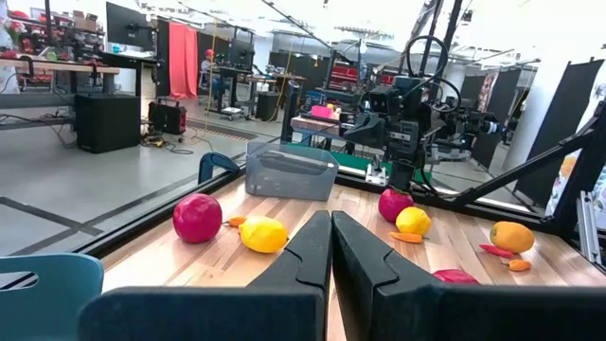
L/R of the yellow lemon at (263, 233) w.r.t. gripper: Left
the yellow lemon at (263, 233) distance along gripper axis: 26.8 centimeters
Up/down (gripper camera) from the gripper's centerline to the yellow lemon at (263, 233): Down
